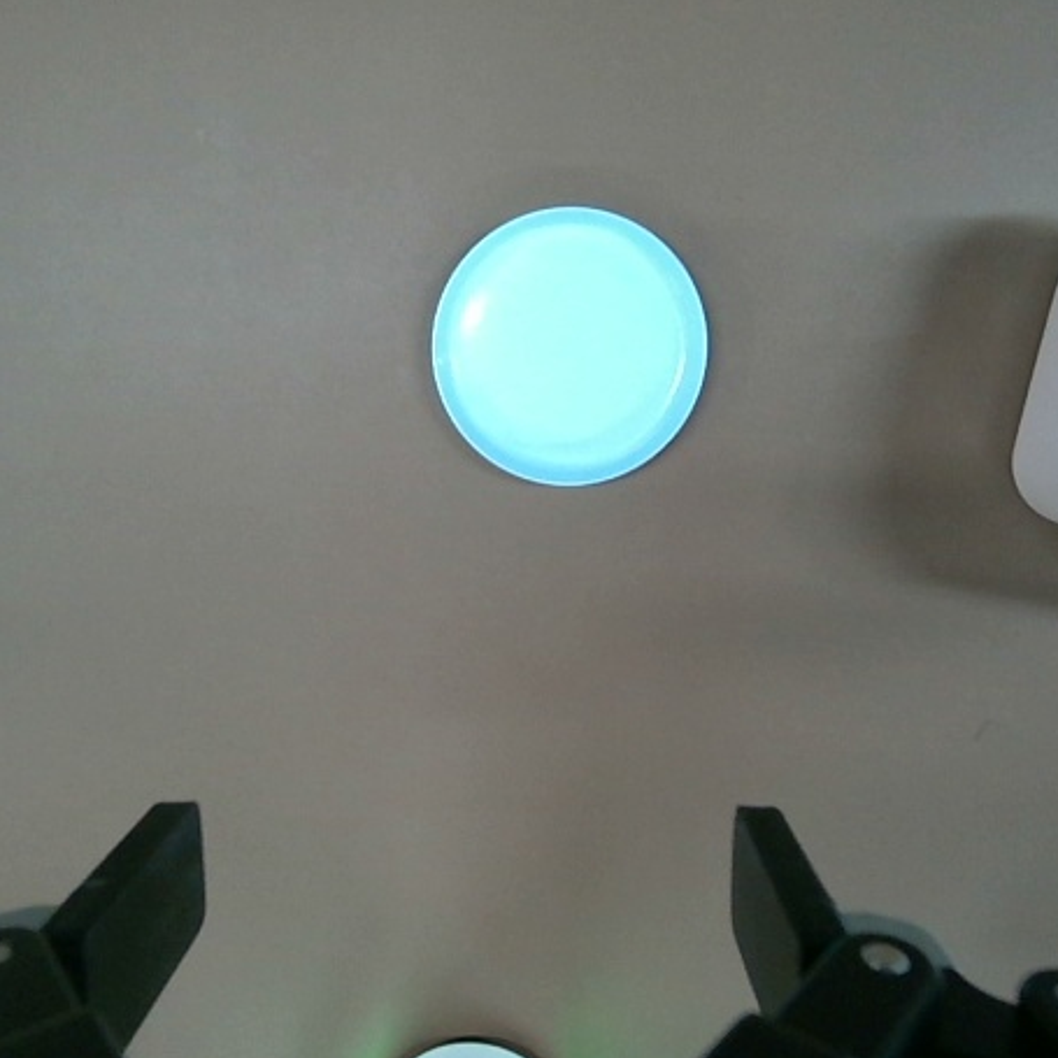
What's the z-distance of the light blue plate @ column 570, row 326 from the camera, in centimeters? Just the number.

62

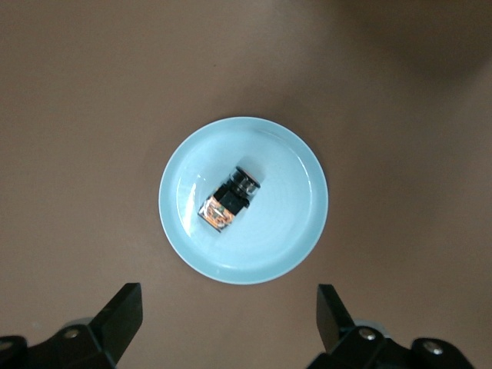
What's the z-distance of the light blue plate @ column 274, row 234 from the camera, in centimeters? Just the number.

35

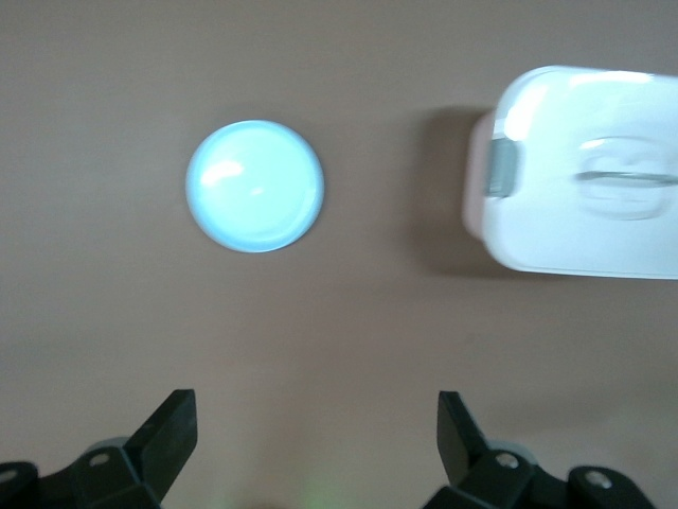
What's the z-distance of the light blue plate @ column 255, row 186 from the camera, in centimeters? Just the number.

60

